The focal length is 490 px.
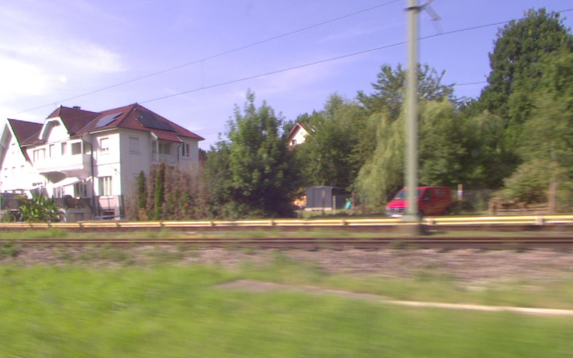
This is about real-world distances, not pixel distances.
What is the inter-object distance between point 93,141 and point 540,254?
155 feet

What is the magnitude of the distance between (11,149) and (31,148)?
5955 millimetres

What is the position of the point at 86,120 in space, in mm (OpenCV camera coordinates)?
(-20915, -5873, 51961)

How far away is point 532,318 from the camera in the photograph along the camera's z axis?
5.14 meters

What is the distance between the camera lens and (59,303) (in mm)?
7461

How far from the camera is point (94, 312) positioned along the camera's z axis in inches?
246

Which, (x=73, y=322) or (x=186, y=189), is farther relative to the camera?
(x=186, y=189)

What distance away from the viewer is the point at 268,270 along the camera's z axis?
8.35m

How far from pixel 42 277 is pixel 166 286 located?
387cm

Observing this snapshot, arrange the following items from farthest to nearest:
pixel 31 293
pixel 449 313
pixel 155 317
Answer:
1. pixel 31 293
2. pixel 155 317
3. pixel 449 313

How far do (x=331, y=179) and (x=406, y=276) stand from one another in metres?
40.3

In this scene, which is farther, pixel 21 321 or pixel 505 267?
pixel 505 267

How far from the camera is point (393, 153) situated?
3383cm

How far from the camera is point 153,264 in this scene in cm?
979

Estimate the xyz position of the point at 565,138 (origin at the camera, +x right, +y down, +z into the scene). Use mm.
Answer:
(16206, -2228, 28338)

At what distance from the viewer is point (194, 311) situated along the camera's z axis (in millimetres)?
5812

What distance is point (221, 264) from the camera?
30.2 ft

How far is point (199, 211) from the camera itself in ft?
104

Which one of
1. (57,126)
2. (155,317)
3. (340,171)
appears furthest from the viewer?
(57,126)

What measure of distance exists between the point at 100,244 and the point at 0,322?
7342mm

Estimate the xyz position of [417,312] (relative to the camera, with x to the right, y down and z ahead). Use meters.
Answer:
(1.54, 1.51, 5.58)

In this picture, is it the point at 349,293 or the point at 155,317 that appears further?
the point at 349,293

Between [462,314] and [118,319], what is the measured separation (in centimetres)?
394
